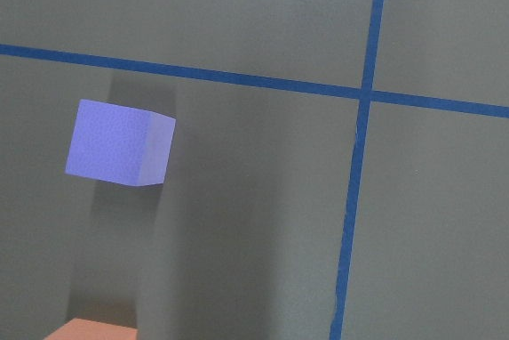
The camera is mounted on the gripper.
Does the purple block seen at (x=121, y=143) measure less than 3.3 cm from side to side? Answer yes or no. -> no
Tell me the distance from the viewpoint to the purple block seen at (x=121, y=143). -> about 32.5 cm
